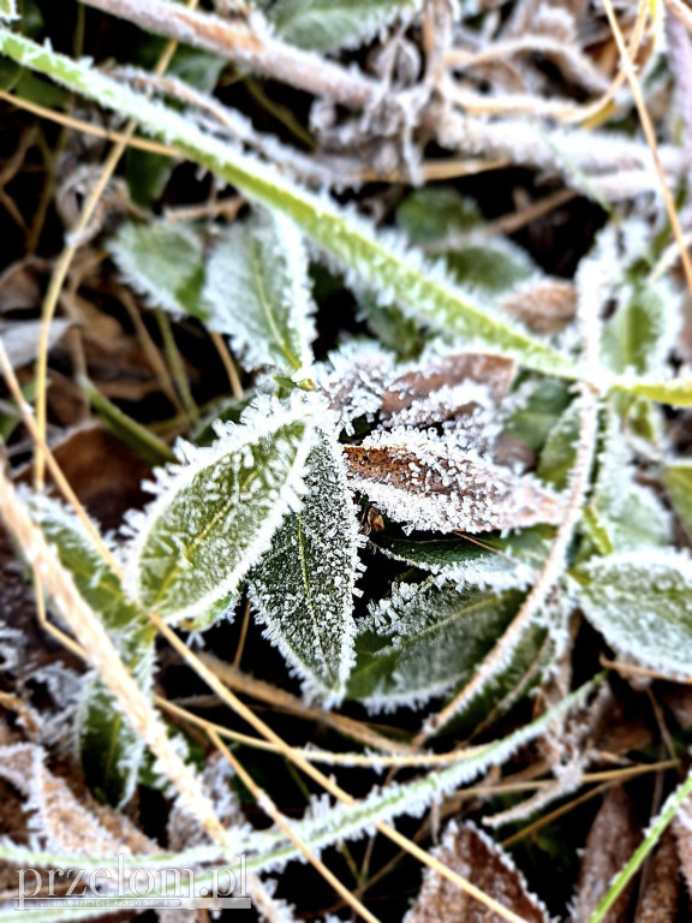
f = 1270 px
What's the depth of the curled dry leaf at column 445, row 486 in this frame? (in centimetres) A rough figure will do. About 17 centimetres.
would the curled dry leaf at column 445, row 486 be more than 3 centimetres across No.
